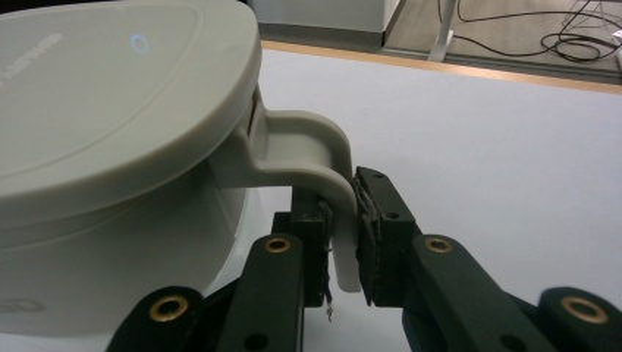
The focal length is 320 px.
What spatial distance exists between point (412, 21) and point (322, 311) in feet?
6.16

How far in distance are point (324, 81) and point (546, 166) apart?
19.0cm

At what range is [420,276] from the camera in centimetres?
6.5

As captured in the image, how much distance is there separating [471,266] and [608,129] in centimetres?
25.2

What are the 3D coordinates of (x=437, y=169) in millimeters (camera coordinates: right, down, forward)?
(88, -4, 220)

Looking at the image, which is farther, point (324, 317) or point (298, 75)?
point (298, 75)

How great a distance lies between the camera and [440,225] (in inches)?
7.54

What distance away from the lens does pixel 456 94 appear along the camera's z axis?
272 mm

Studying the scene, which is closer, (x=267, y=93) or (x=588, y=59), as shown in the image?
(x=267, y=93)

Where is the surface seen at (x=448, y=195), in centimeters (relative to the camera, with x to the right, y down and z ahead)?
(8.9, 1.3, 20.5)

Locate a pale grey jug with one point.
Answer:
[110,160]

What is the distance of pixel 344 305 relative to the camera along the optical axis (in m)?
0.17

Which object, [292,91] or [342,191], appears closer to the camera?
[342,191]

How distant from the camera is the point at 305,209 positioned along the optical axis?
8.5 centimetres

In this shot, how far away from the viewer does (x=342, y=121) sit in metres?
0.26

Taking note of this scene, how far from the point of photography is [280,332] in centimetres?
4.9

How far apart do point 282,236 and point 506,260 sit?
155 mm

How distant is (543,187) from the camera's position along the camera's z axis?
202 mm
